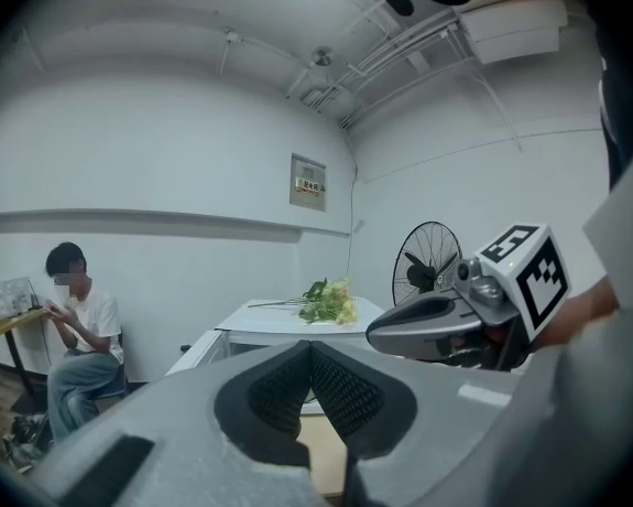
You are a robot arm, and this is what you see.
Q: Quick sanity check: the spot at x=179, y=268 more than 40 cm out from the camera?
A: Yes.
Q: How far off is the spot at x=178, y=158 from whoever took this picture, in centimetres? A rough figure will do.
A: About 95 cm.
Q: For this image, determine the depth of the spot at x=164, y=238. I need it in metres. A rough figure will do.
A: About 1.02 m.
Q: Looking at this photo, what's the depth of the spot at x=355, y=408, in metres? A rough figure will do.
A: About 0.06 m.
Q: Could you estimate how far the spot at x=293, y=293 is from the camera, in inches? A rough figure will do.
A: About 67 in.
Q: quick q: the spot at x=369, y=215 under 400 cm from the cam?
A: Yes.
